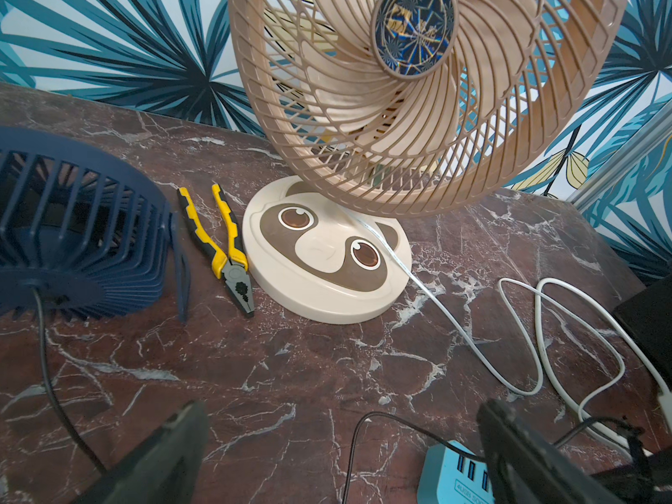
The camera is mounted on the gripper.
Q: Estimate depth: the small navy desk fan at pixel (48, 218). Use a full sentence.
A: From the viewpoint of this photo, the small navy desk fan at pixel (48, 218) is 16cm away.
Q: What's the as-the-crow-flies distance from the small navy desk fan at pixel (48, 218) to pixel (584, 24)? Use a full sentence.
A: The estimated distance from pixel (584, 24) to the small navy desk fan at pixel (48, 218) is 32cm.
Q: Taking 53cm as the threshold, is pixel (218, 40) beyond it from the camera?
A: Nope
Q: Which is at less depth: pixel (584, 24) or pixel (315, 367)? Use a full sentence.
A: From the camera's viewpoint, the closer of pixel (584, 24) and pixel (315, 367) is pixel (584, 24).
Q: how far pixel (431, 463) from pixel (218, 40)
Use a full sentence.
A: The straight-line distance between pixel (431, 463) and pixel (218, 40) is 54cm.
